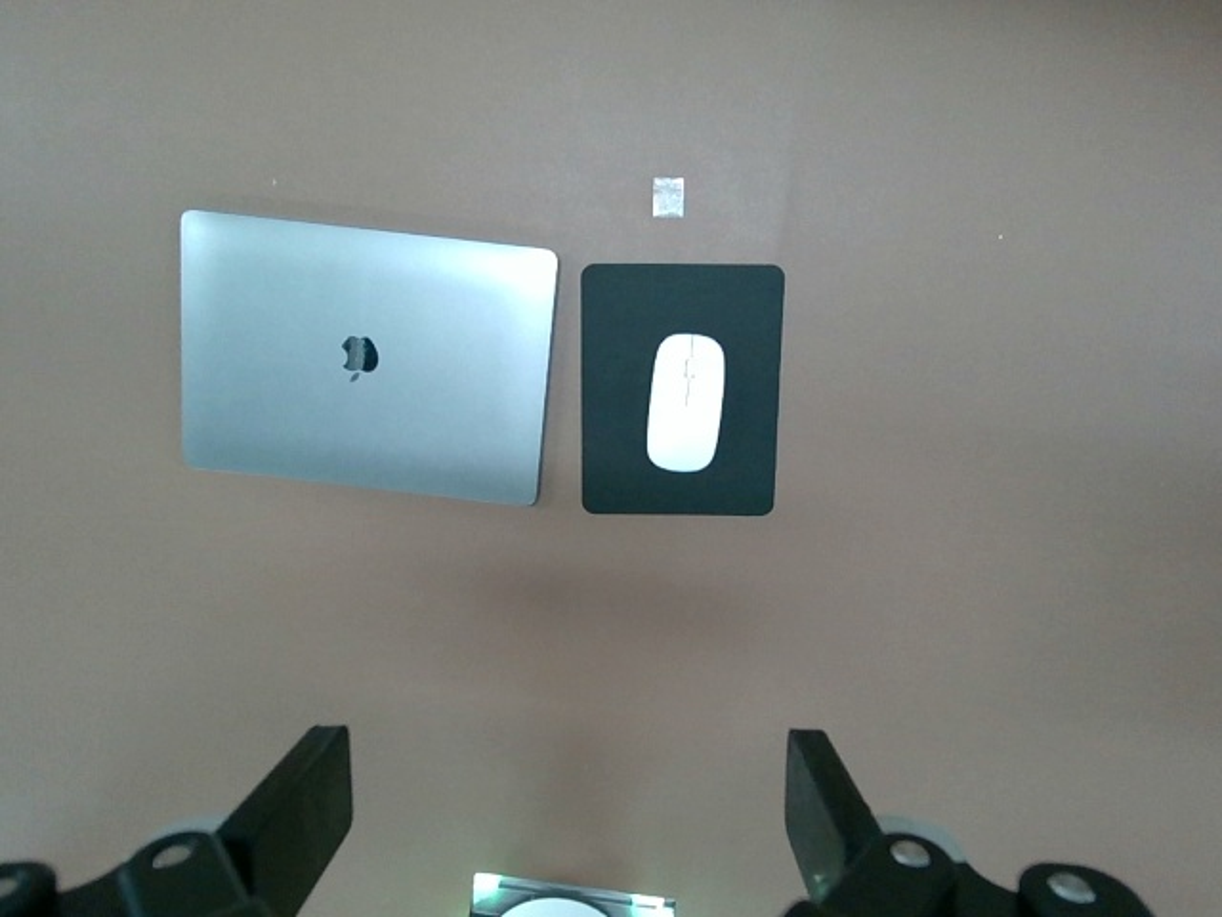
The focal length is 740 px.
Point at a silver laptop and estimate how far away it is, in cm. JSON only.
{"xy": [367, 358], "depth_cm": 60.3}
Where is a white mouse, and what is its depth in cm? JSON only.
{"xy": [690, 363], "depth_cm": 60.8}
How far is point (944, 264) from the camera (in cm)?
58.7
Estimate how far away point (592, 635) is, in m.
0.660
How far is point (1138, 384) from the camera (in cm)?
60.2
